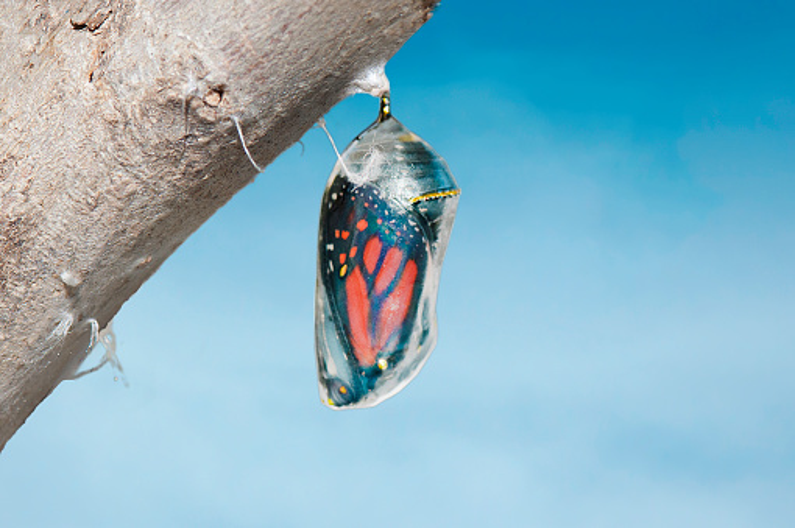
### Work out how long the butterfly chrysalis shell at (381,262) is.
~2.8 cm

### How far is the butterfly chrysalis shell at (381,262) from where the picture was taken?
~11.8 cm

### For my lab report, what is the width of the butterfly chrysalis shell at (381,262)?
~1.1 cm

